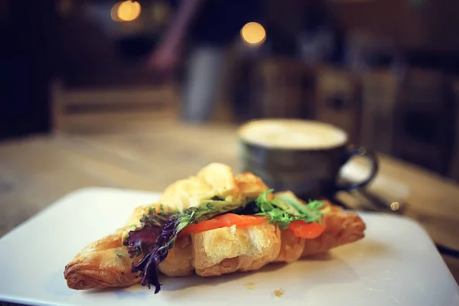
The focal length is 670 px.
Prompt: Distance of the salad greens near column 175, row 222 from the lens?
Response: Somewhere near 41 cm.

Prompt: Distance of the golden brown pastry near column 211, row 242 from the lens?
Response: Somewhere near 41 cm.

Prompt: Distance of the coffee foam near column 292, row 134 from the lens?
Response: Somewhere near 58 cm.

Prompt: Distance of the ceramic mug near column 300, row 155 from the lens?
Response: Somewhere near 52 cm.

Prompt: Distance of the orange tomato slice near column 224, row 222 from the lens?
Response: Somewhere near 42 cm.

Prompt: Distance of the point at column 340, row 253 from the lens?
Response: Somewhere near 45 cm.

